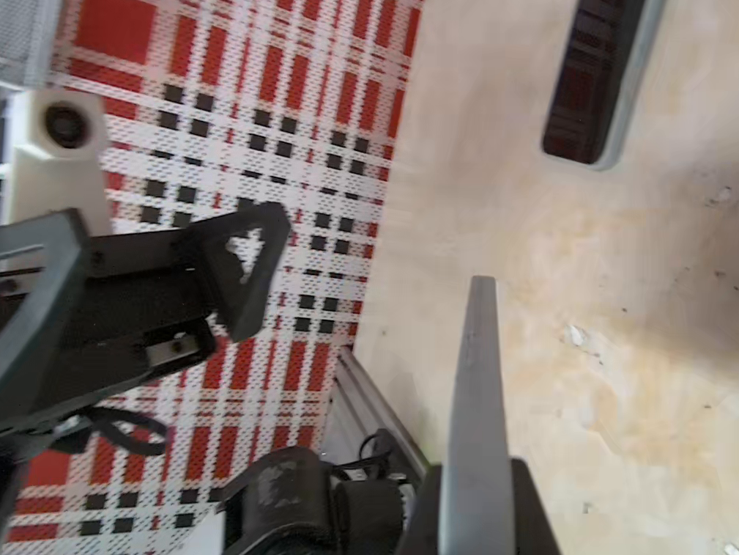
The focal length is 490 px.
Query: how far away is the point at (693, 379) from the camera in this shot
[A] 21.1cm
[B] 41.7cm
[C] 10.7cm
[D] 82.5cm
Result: A
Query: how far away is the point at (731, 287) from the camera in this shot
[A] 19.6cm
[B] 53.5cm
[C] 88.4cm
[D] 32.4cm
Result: A
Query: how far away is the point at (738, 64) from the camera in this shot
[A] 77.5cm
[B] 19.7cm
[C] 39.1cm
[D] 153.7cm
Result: B
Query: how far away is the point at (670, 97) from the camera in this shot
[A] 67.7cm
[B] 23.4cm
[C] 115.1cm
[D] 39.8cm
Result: B
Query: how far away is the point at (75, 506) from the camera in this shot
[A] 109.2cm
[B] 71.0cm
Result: B
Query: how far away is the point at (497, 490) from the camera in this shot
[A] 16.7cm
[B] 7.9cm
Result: B
